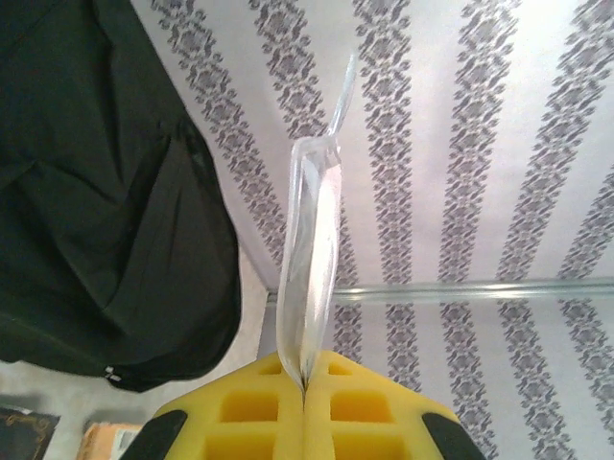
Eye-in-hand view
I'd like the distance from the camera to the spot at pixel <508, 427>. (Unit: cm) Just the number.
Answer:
75.5
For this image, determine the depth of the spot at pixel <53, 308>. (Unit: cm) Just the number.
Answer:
24.8
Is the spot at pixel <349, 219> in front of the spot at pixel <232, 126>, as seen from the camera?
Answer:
No.
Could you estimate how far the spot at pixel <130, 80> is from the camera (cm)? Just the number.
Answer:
33.7
